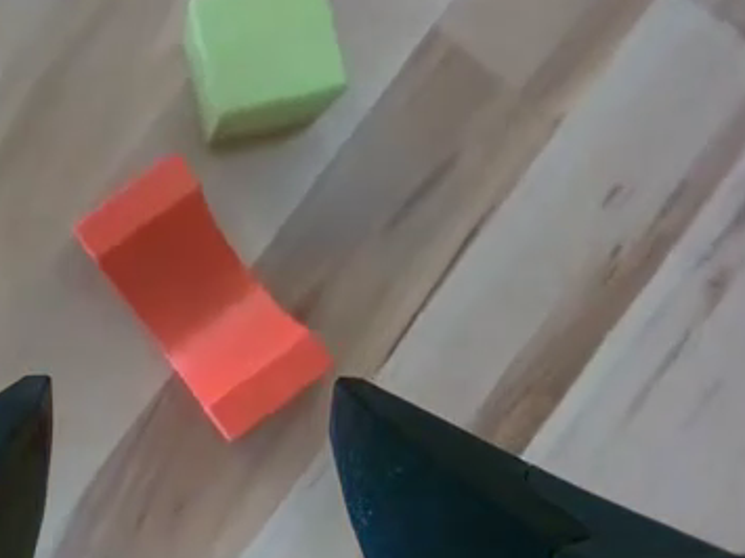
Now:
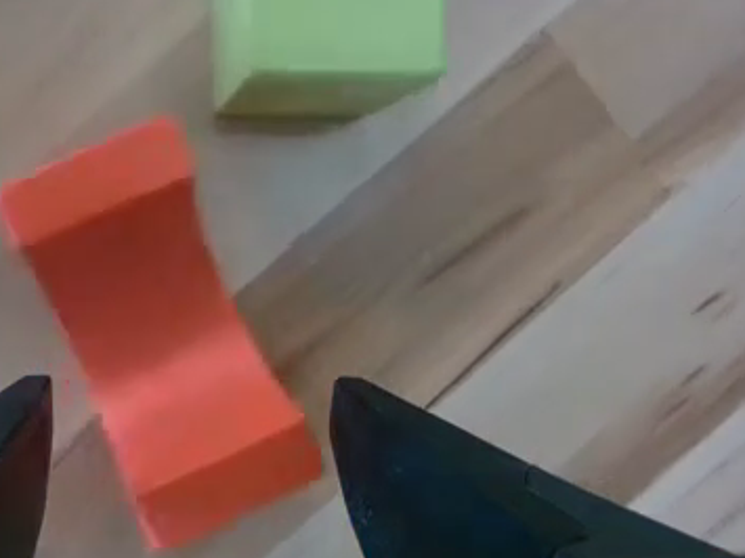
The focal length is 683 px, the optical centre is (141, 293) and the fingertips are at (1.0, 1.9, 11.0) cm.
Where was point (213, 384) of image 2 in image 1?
[245, 329]
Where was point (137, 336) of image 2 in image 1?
[187, 306]
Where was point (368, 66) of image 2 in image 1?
[295, 91]
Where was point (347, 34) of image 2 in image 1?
[278, 74]
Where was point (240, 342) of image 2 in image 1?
[261, 298]
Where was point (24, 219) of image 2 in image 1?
[96, 240]
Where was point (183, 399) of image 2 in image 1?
[227, 342]
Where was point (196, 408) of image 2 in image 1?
[237, 345]
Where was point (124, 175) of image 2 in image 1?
[155, 197]
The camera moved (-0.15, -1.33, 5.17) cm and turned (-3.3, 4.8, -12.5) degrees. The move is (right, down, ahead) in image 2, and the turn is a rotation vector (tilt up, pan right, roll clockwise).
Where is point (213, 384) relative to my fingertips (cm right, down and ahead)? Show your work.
Same point in image 1: (245, 329)
Lens distortion: small
Without the rotation = (245, 329) rotated by (3.3, -4.8, 12.5) degrees = (181, 305)
Shift in y = 305 - 384 = -79 px
Pixels from centre = 305 - 293 = 12 px
Depth = (focal length * move down - pixels from centre * move ahead) / shift = (683 * (-1.33) - 12 * 5.17) / (-79) = (-908.39 - 62.04) / (-79) = -970.43 / (-79) = 12.3 cm
Right of the camera = (x - centre x) * depth / focal length = (213 - 141) * 12.3 / 683 = 1.3 cm
Down from the camera = (y - centre y) * depth / focal length = (384 - 293) * 12.3 / 683 = 1.6 cm
From the fingertips = (right, down, depth) - fingertips = (1.3, 1.6, 12.3) - (1.0, 1.9, 11.0) = (0.3, -0.3, 1.3) cm
Between the fingers? maybe
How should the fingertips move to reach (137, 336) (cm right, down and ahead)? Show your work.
Same point in image 1: (187, 306)
Lens distortion: small
Without the rotation = (187, 306) rotated by (3.3, -4.8, 12.5) degrees = (131, 270)
Shift in y = 270 - 336 = -66 px
Pixels from centre = 270 - 293 = -23 px
Depth = (focal length * move down - pixels from centre * move ahead) / shift = (683 * (-1.33) - (-23) * 5.17) / (-66) = (-908.39 - (-118.91)) / (-66) = -789.48 / (-66) = 12.0 cm
Right of the camera = (x - centre x) * depth / focal length = (137 - 141) * 12.0 / 683 = -0.1 cm
Down from the camera = (y - centre y) * depth / focal length = (336 - 293) * 12.0 / 683 = 0.8 cm
From the fingertips = (right, down, depth) - fingertips = (-0.1, 0.8, 12.0) - (1.0, 1.9, 11.0) = (-1.1, -1.1, 1.0) cm
Between the fingers? maybe
